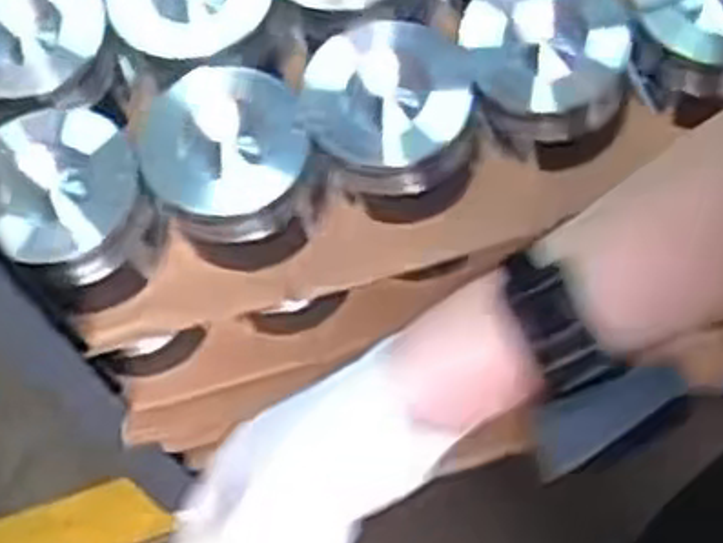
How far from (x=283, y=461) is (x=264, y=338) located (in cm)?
41.0

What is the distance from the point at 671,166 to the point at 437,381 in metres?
0.136

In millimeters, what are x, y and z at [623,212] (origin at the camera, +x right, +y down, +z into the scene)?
(112, -25, 508)

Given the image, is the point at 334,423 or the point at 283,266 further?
the point at 283,266

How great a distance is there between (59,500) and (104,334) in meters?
0.766

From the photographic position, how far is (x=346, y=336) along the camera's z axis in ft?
3.237

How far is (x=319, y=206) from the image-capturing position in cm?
87.5

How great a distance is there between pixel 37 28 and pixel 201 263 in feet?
0.705

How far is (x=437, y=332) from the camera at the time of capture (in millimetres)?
519

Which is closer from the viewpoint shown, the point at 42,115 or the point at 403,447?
the point at 403,447

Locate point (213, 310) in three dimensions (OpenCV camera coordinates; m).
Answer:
(-0.107, 0.028, 0.894)

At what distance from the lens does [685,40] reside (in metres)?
0.808

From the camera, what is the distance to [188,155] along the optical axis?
32.29 inches

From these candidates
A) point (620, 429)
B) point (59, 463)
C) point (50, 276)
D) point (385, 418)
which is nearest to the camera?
point (620, 429)

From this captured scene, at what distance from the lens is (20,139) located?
32.49 inches

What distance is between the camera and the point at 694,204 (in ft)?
1.623

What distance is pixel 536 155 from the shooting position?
87.2cm

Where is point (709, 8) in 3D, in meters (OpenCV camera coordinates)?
(0.241, -0.183, 0.818)

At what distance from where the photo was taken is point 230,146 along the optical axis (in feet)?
2.737

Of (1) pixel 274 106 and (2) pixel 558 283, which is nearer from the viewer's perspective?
(2) pixel 558 283

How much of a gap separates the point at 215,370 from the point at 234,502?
40.9 cm

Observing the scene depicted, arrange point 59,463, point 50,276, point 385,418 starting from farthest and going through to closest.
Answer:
point 59,463 > point 50,276 > point 385,418

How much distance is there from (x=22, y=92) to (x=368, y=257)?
0.887ft
